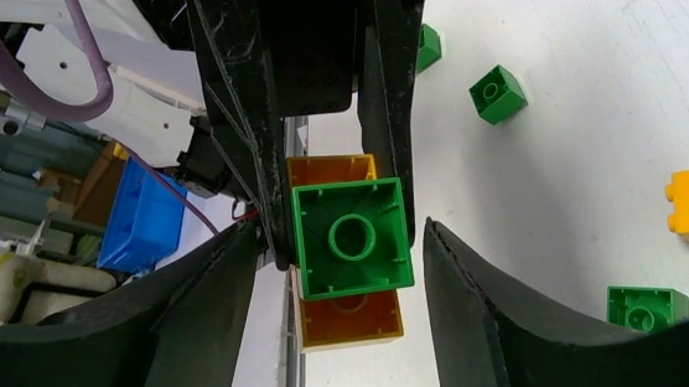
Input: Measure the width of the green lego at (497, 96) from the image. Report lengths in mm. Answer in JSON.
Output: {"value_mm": 35}
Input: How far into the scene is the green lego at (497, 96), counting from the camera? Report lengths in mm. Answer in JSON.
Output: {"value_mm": 369}
